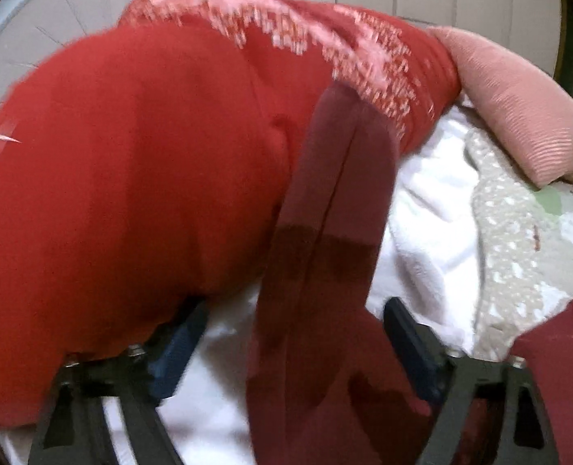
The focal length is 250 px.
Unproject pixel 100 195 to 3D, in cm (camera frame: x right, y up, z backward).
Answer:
(-5.3, 1.0, -5.6)

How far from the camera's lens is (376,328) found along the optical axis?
0.126 meters

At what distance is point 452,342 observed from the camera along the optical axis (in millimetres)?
118

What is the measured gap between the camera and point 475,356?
0.108m

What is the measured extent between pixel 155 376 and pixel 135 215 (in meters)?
0.048

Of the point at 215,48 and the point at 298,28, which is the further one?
the point at 298,28

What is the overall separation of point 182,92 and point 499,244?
248 millimetres

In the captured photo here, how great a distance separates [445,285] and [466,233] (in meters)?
0.067

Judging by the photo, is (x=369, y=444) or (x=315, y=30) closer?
(x=369, y=444)

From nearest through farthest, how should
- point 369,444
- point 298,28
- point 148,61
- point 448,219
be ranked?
1. point 148,61
2. point 369,444
3. point 298,28
4. point 448,219

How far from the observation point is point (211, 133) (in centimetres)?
7.8

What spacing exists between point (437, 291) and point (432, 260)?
27mm

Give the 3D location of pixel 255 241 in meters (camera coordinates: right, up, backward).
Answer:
(-0.013, -0.004, -0.103)

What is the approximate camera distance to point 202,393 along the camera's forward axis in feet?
0.375

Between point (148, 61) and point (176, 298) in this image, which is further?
point (176, 298)

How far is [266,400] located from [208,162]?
0.312 ft

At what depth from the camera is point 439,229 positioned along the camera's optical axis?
0.187 metres

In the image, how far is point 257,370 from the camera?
0.090 m

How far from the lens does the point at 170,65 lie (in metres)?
0.067

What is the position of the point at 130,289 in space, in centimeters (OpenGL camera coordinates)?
(-5.3, -1.9, -7.1)

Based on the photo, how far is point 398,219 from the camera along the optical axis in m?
0.188

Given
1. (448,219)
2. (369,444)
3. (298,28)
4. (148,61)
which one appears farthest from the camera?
(448,219)

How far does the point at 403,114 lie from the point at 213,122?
0.526 ft
